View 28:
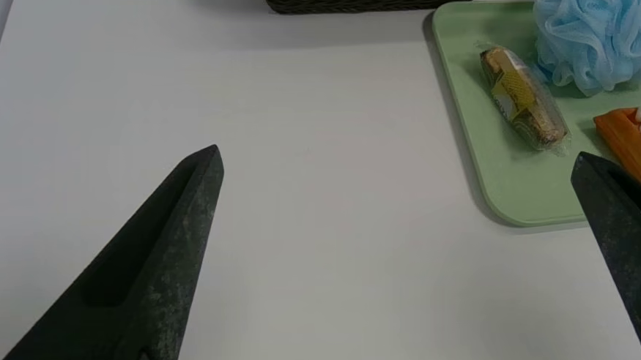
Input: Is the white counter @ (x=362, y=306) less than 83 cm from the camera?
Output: yes
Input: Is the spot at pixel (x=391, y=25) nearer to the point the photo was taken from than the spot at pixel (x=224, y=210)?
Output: no
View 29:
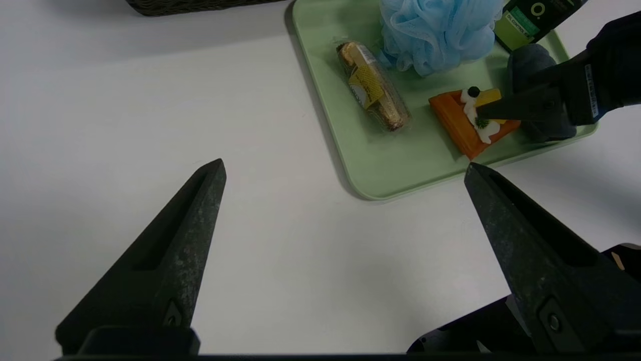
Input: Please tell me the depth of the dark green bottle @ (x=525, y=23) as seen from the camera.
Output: Its depth is about 40.7 cm.
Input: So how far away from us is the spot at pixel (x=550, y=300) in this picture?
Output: I'd estimate 7.9 cm.
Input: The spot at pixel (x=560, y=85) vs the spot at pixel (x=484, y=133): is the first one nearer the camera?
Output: yes
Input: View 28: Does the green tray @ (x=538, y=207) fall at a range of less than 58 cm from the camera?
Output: yes
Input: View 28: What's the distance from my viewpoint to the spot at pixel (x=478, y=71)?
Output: Depth: 47.0 cm.
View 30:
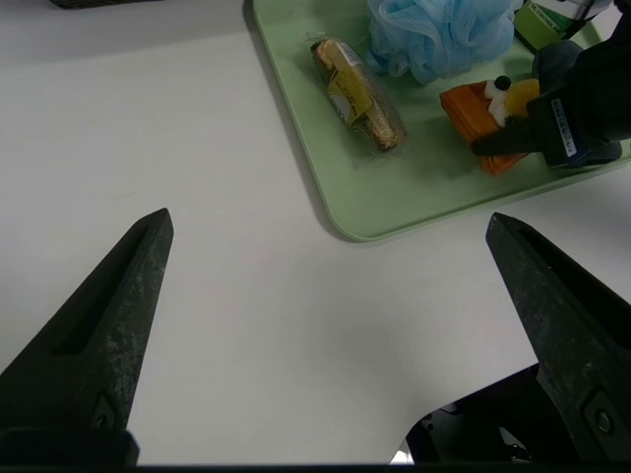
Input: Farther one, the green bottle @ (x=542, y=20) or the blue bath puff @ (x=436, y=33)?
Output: The farther one is the green bottle.
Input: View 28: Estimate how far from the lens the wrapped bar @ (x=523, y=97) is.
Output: 41.3 cm from the camera.
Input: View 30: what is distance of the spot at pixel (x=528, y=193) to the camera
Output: Roughly 41.2 cm from the viewpoint.
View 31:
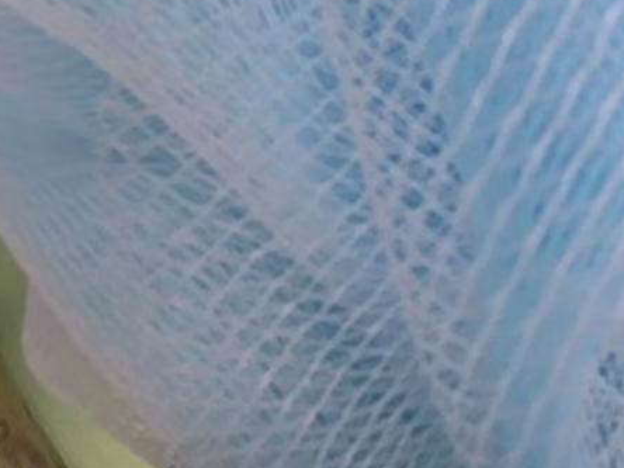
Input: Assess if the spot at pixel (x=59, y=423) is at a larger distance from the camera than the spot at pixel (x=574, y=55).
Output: yes
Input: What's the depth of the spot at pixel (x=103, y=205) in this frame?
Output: Roughly 8.4 cm from the viewpoint.
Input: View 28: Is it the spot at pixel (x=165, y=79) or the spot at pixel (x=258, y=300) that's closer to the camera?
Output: The spot at pixel (x=258, y=300) is nearer the lens.
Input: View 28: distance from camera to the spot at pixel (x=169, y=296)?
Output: Estimated at 9.1 cm.
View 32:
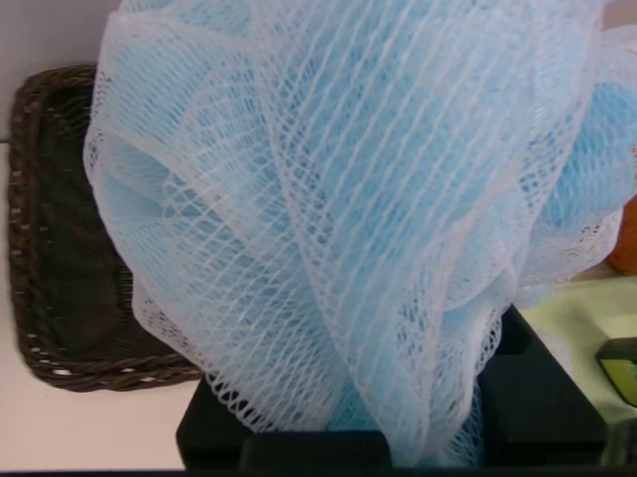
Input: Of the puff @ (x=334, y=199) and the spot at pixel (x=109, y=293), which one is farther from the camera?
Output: Looks like the spot at pixel (x=109, y=293).
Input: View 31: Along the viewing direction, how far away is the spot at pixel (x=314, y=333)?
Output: Close to 7.7 cm.
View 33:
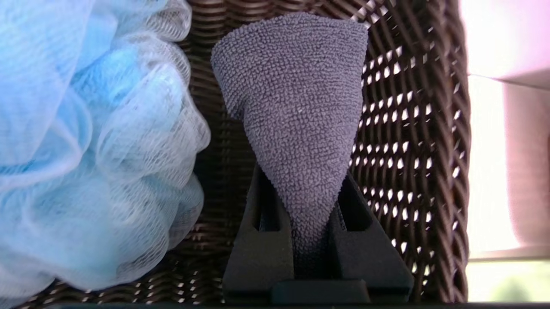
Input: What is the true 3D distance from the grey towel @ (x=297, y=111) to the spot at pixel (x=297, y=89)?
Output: approx 0.7 cm
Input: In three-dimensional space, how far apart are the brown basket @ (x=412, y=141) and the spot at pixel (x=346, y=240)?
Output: Somewhere around 7.4 cm.
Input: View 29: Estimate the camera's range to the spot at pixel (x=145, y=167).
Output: 31.4 cm.
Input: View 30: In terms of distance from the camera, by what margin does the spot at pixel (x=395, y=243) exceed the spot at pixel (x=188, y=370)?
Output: Estimated 6.8 cm.
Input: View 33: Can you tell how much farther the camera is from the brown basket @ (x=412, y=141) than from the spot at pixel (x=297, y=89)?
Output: My estimate is 4.3 cm.
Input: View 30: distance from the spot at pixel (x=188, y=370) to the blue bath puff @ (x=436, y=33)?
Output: My estimate is 32.8 cm.
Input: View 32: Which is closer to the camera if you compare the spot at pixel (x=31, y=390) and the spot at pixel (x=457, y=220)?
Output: I'd say the spot at pixel (x=457, y=220).
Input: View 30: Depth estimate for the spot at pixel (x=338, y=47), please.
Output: It's about 36.3 cm away.
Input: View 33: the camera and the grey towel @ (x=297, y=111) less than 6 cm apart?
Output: no
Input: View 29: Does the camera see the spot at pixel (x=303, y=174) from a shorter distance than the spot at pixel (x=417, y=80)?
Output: yes
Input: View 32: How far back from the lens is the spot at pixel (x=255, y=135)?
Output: The camera is 6.4 cm from the spot at pixel (x=255, y=135).
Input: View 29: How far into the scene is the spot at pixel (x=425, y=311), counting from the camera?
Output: Maybe 33.3 cm.
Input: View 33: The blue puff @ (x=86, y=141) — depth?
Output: 7.2 cm, roughly.
